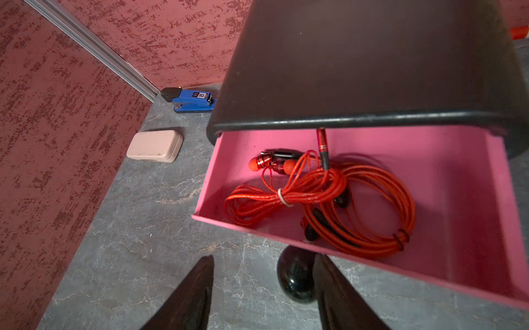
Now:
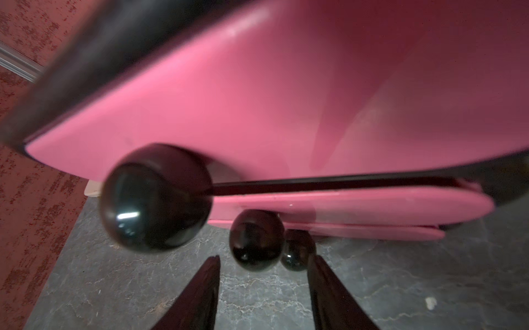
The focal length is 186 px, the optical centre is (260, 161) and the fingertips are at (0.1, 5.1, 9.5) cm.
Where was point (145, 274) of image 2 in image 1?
[195, 224]
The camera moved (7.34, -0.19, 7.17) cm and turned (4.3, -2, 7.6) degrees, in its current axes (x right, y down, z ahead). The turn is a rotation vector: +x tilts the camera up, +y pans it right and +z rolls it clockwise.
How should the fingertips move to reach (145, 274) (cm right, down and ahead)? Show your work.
Match in image 1: (195, 224)
Lens distortion: small
Without the rotation = (195, 224) rotated by (-4.3, 2, -7.6) degrees = (210, 247)
Disparity in x = 210 - 145 = 65 px
Pixels from centre = 210 - 260 = -50 px
Depth = (focal length * move right - pixels from centre * move ahead) / disparity = (186 * 7.34 - (-50) * 7.17) / 65 = (1365.24 - (-358.5)) / 65 = 1723.74 / 65 = 26.5 cm
Right of the camera ~ -16.3 cm
Down from the camera ~ 15.0 cm
From the fingertips = (right, down, depth) - fingertips = (-16.3, 15.0, 26.5) - (0.1, 5.1, 9.5) = (-16.4, 9.9, 17.0) cm
Between the fingers? no
